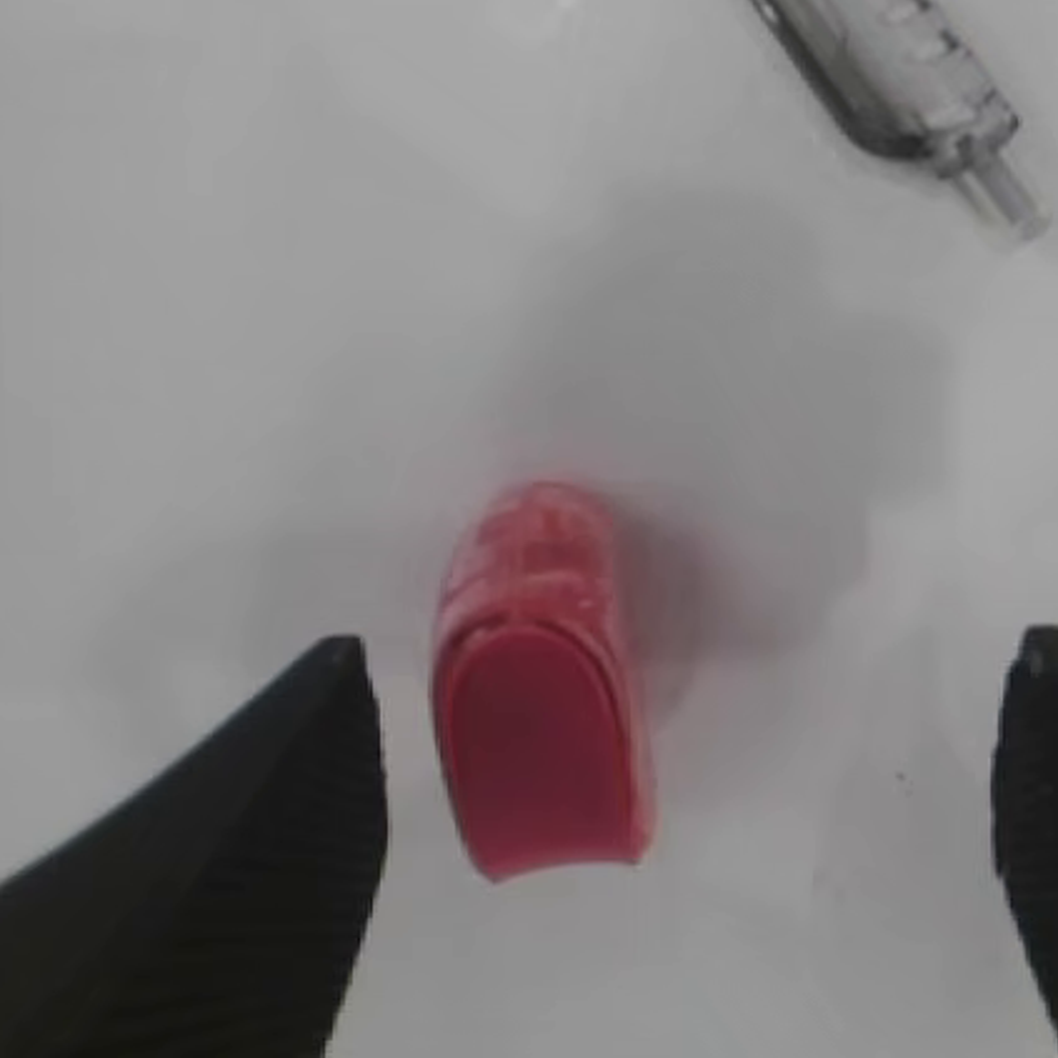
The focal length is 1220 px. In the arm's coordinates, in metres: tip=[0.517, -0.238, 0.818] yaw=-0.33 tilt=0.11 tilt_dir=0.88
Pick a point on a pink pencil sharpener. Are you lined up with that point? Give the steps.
Pink pencil sharpener: at (544, 684)
Spot straight below the gripper: (670, 538)
Gap right in the picture ≈ -0.014 m
Gap up in the picture ≈ 0.001 m
Picture right, in the arm's axes = (cos(yaw), sin(yaw)) = (cos(-0.33), sin(-0.33)) = (0.946, -0.324)
Picture up, in the arm's axes = (-sin(yaw), cos(yaw)) = (0.324, 0.946)
Move = gap right * picture right + gap up * picture up = -0.014 * (0.946, -0.324) + 0.001 * (0.324, 0.946) = (-0.013, 0.005) m
Goal = tip + move = (0.517, -0.238) + (-0.013, 0.005) = (0.504, -0.233) m
Distance to move = sqrt((-0.013)^2 + 0.005^2) = 0.014 m
Lined up (within 0.02 m)? 0.014 < 0.02, so yes
